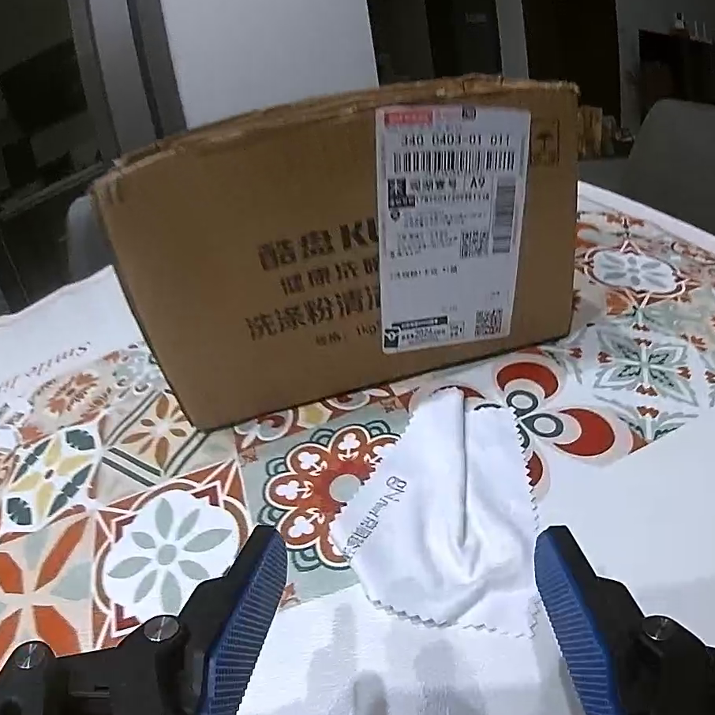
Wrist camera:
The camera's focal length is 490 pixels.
- the white cloth seen at (x=439, y=530) distance to camera: 19.0cm
- the white cloth seen at (x=439, y=530) grip opening: 7.7cm
- camera-to-brown cardboard box seen at (x=242, y=221) distance: 19.0cm
